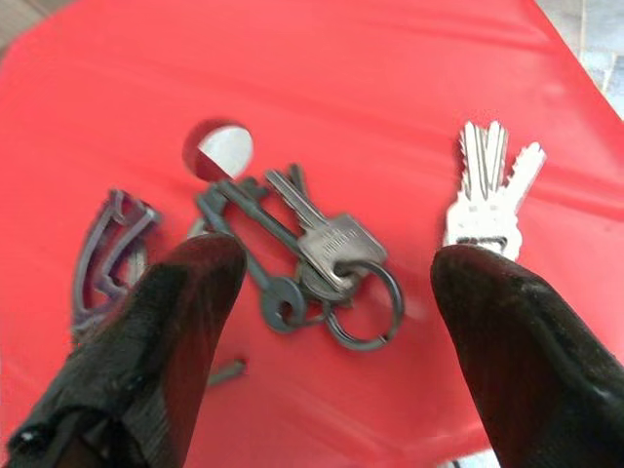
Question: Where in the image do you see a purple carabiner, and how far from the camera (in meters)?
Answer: (107,255), 0.15 meters

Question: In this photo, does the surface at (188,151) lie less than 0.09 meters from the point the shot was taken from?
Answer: No.

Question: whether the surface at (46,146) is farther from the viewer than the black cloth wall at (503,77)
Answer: No black cloth wall visible.

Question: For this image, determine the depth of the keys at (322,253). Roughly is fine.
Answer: 0.12 meters.

